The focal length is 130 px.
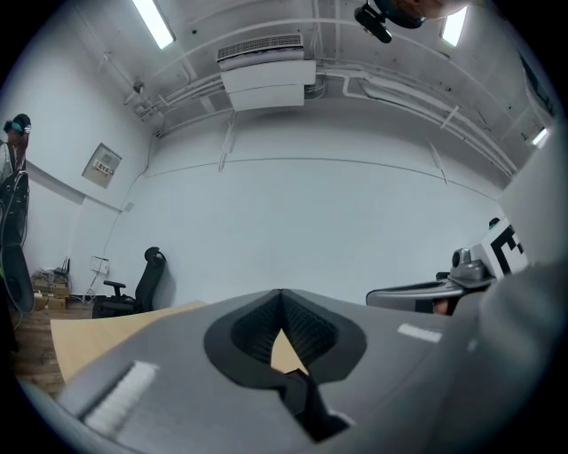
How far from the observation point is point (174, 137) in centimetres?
180.7

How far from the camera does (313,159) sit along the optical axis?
123.4 centimetres

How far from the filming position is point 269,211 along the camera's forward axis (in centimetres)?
111.3

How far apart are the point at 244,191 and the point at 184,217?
28.10 inches

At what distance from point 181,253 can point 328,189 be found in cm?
150.0

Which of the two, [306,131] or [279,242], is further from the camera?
[306,131]

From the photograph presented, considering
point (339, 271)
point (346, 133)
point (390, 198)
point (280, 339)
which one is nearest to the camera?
point (280, 339)

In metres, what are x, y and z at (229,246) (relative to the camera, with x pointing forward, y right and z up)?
(1.063, -0.437, -0.182)

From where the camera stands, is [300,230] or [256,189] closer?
[300,230]

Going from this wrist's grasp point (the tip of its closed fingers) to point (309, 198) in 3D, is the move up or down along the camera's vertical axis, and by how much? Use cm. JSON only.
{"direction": "up", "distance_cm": 28.2}

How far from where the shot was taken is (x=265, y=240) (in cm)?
104.0

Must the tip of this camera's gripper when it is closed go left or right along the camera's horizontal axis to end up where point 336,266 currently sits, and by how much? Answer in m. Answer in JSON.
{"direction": "right", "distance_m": 0.392}

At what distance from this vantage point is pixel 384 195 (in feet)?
3.38

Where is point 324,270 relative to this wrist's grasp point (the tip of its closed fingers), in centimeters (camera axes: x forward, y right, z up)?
(80.8, 29.9, -27.2)

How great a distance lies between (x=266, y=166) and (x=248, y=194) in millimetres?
357

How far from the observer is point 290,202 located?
43.84 inches

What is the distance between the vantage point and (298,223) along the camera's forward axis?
1050 mm

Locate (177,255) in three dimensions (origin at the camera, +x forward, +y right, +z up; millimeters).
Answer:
(1104, -1019, -302)

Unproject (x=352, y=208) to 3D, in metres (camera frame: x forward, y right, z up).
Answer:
(1.030, 0.587, 0.136)

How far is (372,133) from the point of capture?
1.30 metres

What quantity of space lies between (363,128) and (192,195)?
88.09 inches

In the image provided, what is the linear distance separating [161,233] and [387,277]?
2.21m

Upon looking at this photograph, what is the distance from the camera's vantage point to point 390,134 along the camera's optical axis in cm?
127.5

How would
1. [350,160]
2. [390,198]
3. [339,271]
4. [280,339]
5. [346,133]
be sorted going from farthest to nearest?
[346,133], [350,160], [390,198], [339,271], [280,339]

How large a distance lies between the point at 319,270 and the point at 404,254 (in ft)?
2.41

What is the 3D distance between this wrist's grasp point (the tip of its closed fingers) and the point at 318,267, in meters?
0.90

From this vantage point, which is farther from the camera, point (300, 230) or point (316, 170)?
point (316, 170)
